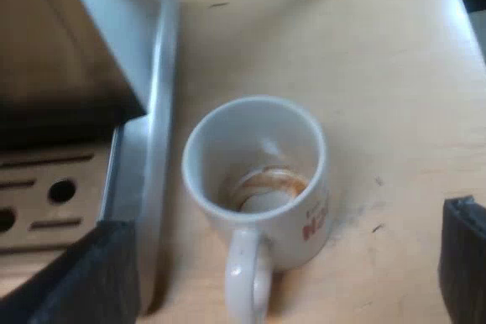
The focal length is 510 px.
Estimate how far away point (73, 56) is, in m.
0.314
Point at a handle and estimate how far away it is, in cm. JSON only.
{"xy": [248, 267], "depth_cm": 26.8}
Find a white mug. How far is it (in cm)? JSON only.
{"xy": [256, 138], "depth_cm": 33.7}
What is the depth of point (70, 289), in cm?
8.0
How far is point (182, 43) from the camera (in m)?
0.479
